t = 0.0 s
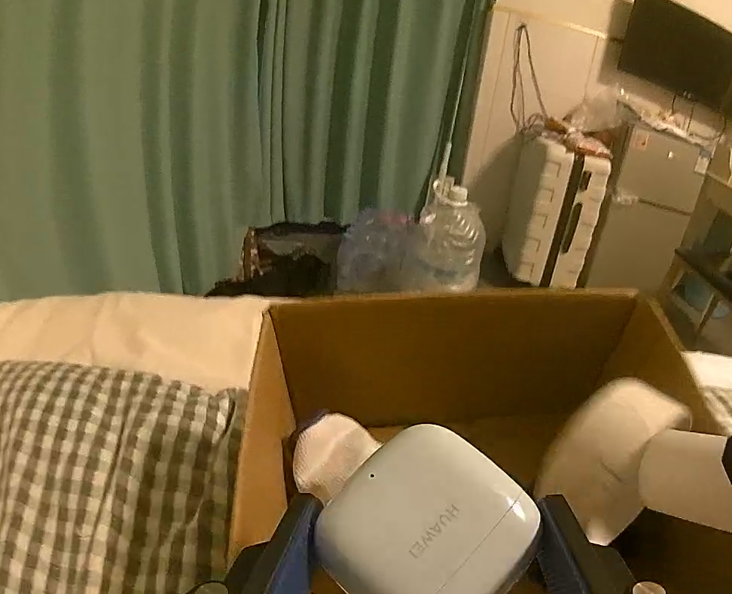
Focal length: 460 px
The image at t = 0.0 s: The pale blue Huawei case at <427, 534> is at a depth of 9.2 centimetres.
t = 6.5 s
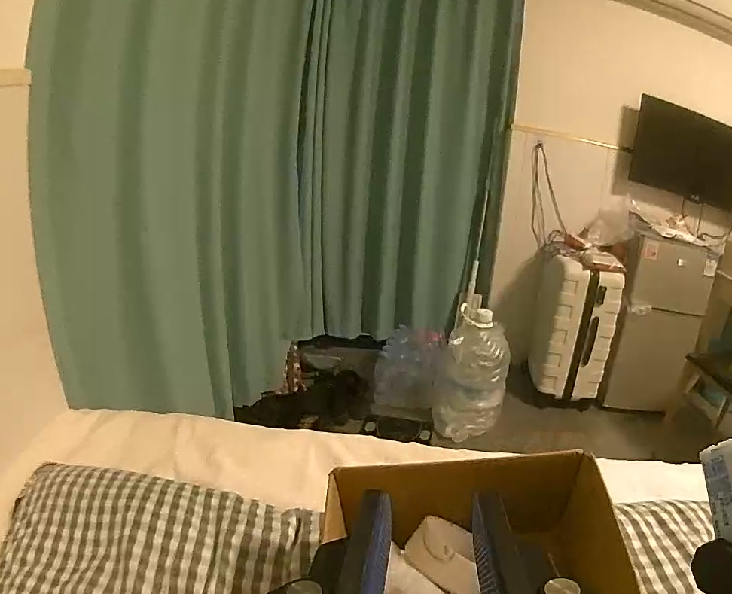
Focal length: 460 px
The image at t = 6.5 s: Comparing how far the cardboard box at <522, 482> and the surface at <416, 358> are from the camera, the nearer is the cardboard box at <522, 482>.
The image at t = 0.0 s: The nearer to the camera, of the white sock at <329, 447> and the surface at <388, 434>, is the white sock at <329, 447>.
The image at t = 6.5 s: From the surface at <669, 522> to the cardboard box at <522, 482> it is 20.6 centimetres.
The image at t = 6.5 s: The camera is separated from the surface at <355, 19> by 196.1 centimetres.
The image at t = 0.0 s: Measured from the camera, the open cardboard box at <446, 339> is 26.0 centimetres away.
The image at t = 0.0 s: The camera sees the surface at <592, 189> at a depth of 155.9 centimetres.
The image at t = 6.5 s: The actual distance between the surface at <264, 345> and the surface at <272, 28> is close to 124.0 centimetres.
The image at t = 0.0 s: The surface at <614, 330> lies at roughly 25.9 centimetres from the camera.
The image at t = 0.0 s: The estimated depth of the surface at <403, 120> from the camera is 201.6 centimetres.
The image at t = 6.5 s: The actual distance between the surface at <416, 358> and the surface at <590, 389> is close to 77.1 centimetres.
